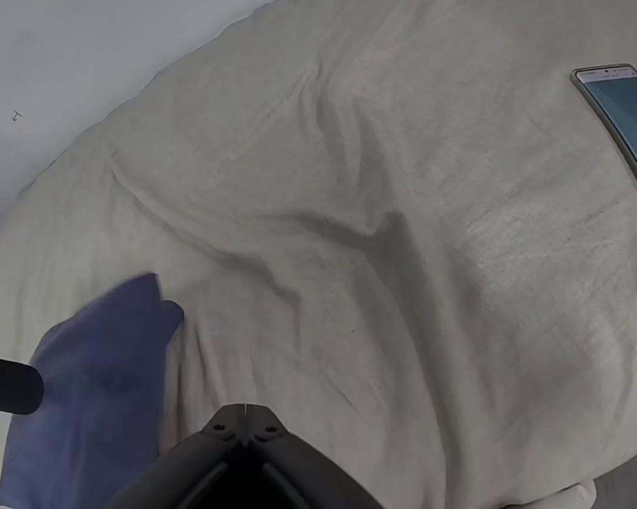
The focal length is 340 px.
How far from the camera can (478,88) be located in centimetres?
27.3

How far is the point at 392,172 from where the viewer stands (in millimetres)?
255

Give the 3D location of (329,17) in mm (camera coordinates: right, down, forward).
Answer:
(38, -404, 500)

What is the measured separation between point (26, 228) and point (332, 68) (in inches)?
33.57

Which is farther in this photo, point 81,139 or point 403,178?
point 81,139

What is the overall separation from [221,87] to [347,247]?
1.421 feet

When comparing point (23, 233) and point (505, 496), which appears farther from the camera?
point (23, 233)

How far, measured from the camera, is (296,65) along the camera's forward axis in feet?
1.42

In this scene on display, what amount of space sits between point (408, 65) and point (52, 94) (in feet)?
4.11

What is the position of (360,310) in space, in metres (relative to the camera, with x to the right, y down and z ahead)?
(0.027, 0.034, 0.210)

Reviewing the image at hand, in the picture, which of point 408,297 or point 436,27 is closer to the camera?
point 408,297

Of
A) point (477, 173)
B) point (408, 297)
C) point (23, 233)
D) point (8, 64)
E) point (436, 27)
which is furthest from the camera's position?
point (8, 64)

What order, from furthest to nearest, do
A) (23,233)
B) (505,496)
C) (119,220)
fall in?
1. (23,233)
2. (119,220)
3. (505,496)

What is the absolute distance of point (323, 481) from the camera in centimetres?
6.5

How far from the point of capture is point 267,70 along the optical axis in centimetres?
46.9

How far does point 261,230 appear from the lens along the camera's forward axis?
284 millimetres

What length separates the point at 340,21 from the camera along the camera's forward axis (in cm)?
46.6

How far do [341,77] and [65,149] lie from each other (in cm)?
125.8

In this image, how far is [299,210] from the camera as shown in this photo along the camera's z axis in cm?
27.9

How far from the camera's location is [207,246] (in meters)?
0.30

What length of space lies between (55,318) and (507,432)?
0.49 metres

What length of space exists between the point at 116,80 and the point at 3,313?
0.89 m

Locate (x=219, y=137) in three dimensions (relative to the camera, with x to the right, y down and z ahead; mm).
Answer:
(-123, -151, 410)
